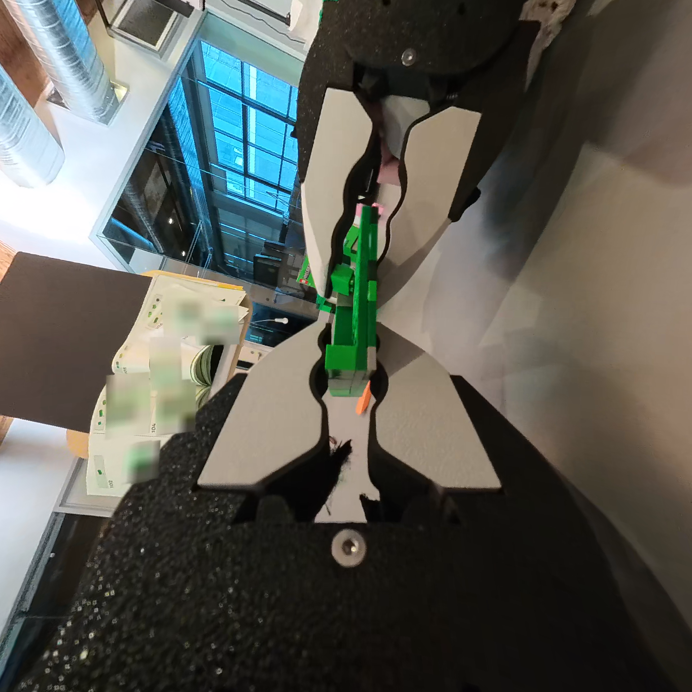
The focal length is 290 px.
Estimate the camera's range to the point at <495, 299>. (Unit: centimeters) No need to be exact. 15 centimeters.
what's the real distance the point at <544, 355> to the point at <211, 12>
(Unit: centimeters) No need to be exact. 494 centimeters.
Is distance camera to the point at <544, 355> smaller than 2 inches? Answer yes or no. No.
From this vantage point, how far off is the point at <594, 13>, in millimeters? 137 millimeters.
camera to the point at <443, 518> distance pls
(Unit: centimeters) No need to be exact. 6 centimeters.
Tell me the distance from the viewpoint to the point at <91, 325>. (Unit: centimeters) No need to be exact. 52 centimeters.
